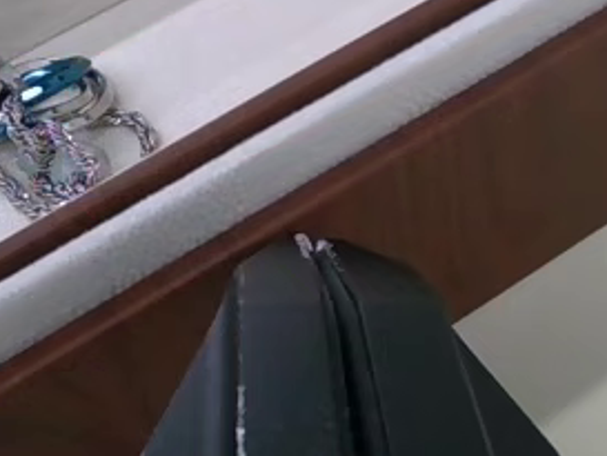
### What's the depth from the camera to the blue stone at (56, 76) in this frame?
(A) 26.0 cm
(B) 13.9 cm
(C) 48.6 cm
(B) 13.9 cm

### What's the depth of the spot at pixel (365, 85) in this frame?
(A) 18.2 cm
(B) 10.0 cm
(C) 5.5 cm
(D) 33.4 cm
(B) 10.0 cm

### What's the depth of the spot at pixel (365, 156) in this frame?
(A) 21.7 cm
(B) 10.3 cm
(B) 10.3 cm

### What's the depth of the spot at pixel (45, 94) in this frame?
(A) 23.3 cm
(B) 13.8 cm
(B) 13.8 cm

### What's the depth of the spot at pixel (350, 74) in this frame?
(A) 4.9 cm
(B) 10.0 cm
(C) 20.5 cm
(B) 10.0 cm

